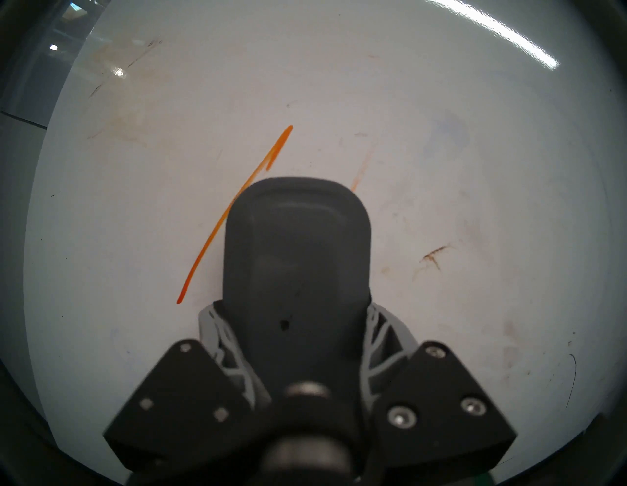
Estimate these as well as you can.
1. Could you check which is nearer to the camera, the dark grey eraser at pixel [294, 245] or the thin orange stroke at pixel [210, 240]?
the dark grey eraser
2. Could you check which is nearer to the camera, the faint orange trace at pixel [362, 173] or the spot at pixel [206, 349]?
the spot at pixel [206, 349]
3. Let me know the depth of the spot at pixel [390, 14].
10.2 cm
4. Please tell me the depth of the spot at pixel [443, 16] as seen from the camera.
10.0 cm
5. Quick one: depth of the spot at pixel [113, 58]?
11.4 cm
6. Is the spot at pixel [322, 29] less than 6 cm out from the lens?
no
